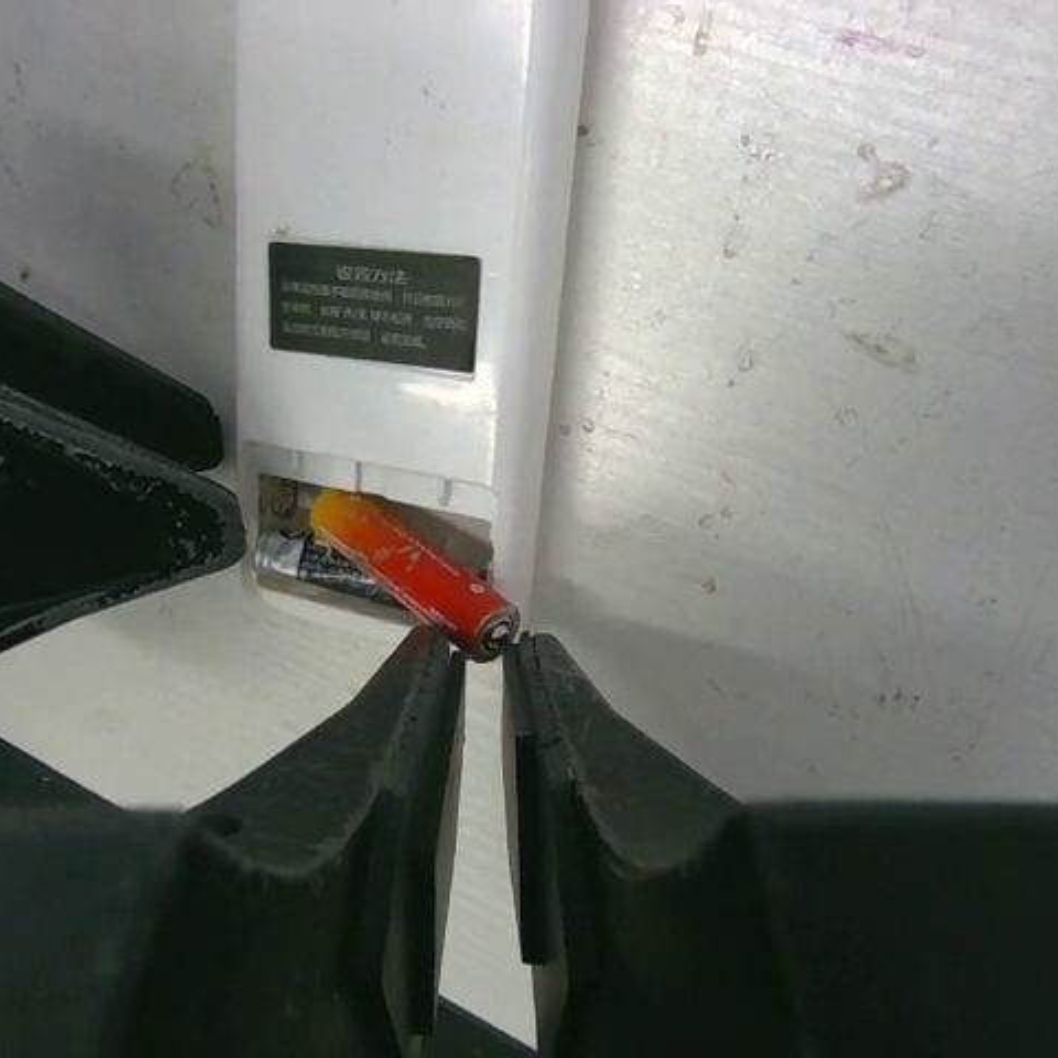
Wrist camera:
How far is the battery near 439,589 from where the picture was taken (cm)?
Looks like 15.0 centimeters.
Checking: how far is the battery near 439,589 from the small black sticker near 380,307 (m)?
approx 0.044 meters
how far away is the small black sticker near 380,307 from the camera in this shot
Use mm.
It's roughly 147 millimeters from the lens.
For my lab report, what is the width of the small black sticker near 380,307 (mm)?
Looks like 17 millimeters.
